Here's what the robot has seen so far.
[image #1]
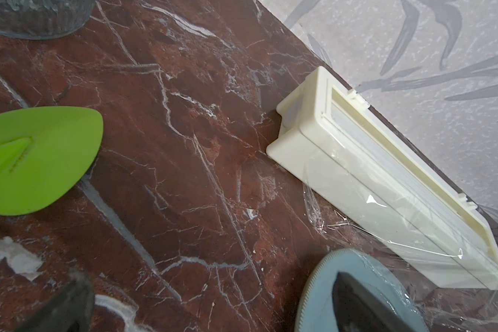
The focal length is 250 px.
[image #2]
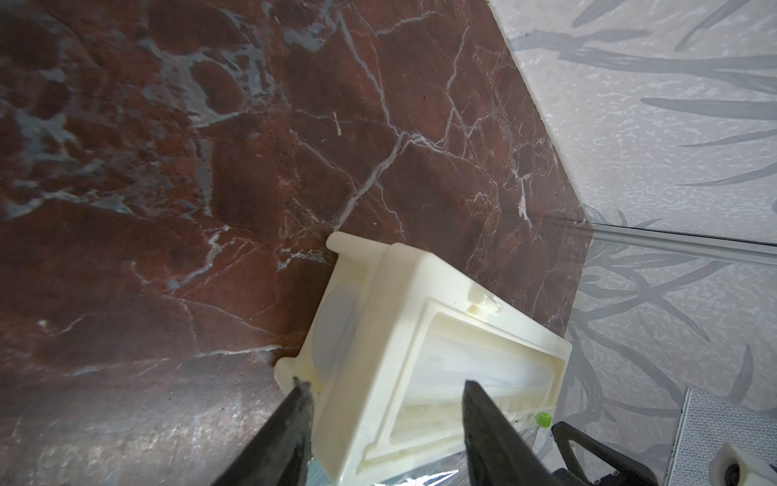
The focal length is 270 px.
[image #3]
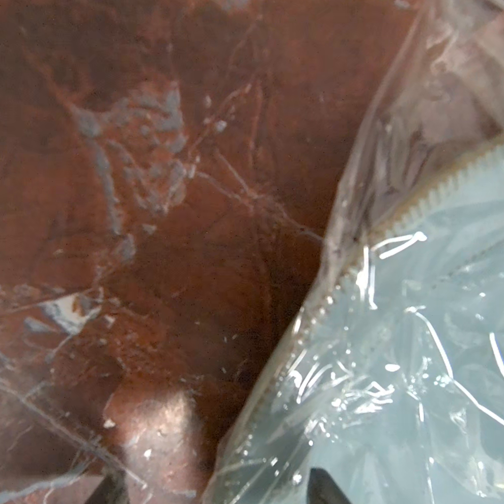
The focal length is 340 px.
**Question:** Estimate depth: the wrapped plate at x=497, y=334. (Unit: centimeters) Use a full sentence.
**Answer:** The wrapped plate at x=497, y=334 lies at roughly 10.8 cm from the camera.

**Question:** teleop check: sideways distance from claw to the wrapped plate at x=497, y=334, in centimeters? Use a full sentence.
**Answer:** I need to move sideways to line up with the wrapped plate at x=497, y=334, and the move is 8.8 cm to the right.

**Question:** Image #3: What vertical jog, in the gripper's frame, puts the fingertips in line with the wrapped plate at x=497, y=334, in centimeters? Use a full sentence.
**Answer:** Seen from the wrist camera, the wrapped plate at x=497, y=334 sits off the gripper axis vertically, at 2.9 cm up.

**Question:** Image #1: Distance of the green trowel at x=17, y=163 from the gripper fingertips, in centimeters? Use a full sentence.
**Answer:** Measured from the fingertips, the green trowel at x=17, y=163 is 12.7 cm away.

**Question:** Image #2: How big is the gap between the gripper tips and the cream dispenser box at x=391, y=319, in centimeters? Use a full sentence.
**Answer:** Measured from the fingertips, the cream dispenser box at x=391, y=319 is 2.5 cm away.

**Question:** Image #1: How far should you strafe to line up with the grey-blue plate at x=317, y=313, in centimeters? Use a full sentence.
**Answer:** Compared with the fingertips, the grey-blue plate at x=317, y=313 sits off to the side by 9.2 cm to the right.

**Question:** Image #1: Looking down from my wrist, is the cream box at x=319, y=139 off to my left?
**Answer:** No

